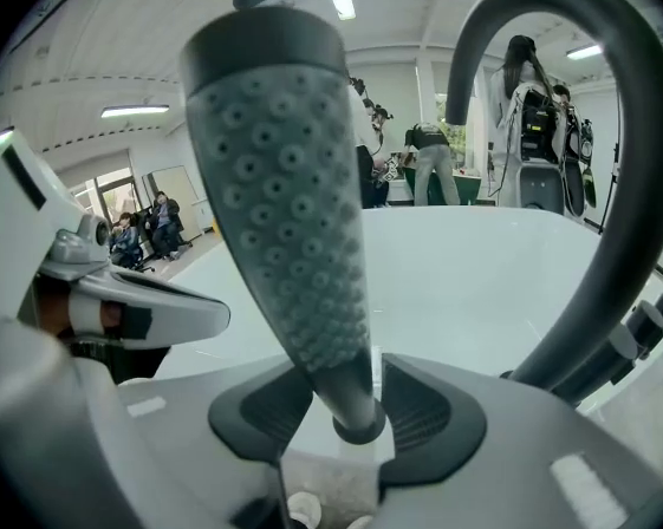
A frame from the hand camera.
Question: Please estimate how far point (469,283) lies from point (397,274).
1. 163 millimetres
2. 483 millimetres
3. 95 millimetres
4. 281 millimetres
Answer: 4. 281 millimetres

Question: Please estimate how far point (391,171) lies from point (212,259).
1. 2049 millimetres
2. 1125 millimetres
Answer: 2. 1125 millimetres

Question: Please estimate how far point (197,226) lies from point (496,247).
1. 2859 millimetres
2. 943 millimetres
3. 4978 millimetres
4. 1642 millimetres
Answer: 3. 4978 millimetres

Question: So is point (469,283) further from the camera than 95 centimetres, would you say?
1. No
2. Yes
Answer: 1. No

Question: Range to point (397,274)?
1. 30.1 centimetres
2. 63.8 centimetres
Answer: 2. 63.8 centimetres

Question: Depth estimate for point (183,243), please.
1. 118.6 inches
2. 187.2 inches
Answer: 1. 118.6 inches

